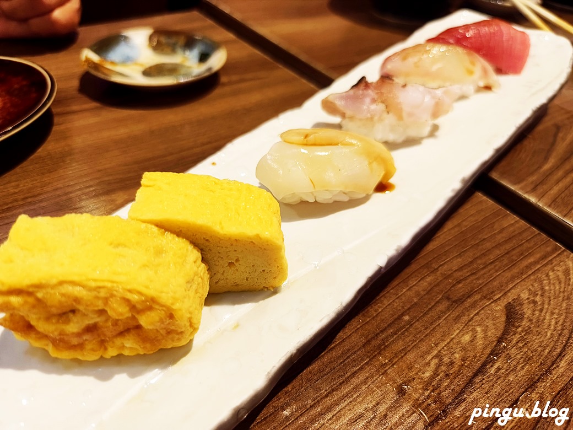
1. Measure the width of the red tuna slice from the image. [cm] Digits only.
2.7
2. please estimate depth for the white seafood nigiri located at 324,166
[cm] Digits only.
26.4
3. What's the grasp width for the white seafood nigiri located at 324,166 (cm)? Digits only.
3.5
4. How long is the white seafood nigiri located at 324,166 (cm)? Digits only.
6.6
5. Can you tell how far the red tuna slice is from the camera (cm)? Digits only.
35.5
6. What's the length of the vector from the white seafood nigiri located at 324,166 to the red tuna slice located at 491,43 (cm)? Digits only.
17.0
